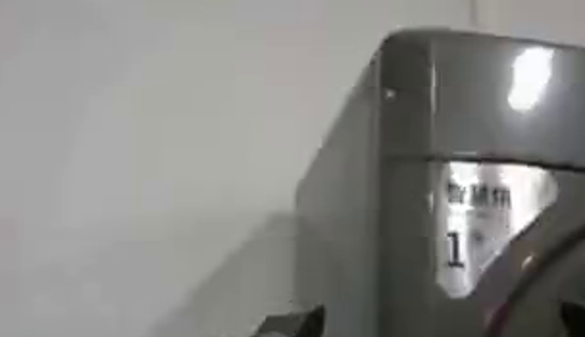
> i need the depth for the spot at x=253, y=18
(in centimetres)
152.3 centimetres
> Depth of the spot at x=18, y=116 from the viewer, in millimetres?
1388 millimetres
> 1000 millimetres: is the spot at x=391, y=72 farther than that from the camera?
no
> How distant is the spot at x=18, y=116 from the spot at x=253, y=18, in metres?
0.526 metres
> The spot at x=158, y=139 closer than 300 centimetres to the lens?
yes
